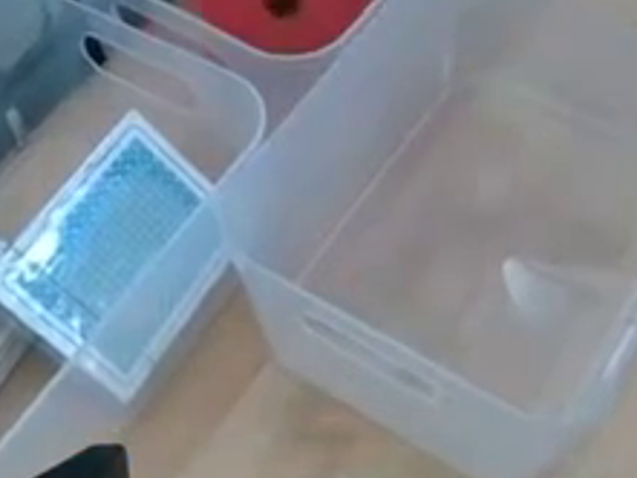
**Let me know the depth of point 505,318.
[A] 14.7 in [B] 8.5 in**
A

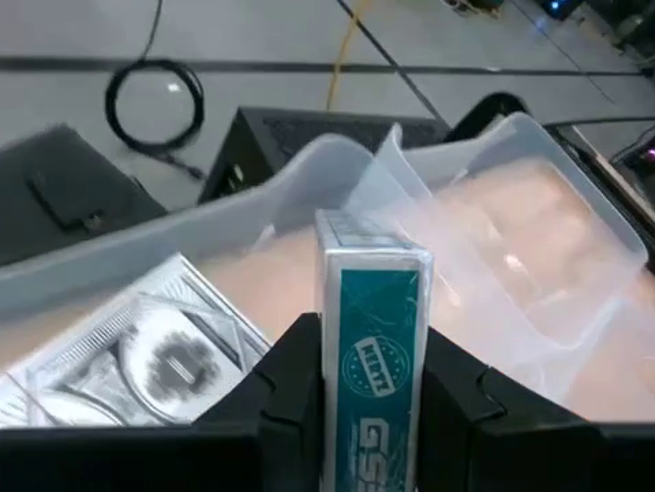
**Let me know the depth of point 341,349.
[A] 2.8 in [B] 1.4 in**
A

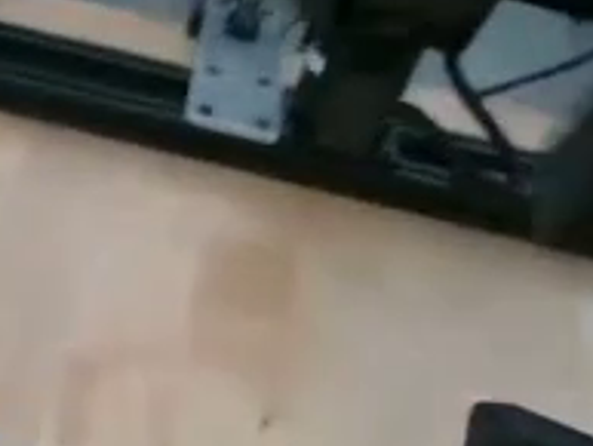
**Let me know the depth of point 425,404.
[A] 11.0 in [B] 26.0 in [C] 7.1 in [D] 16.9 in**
D

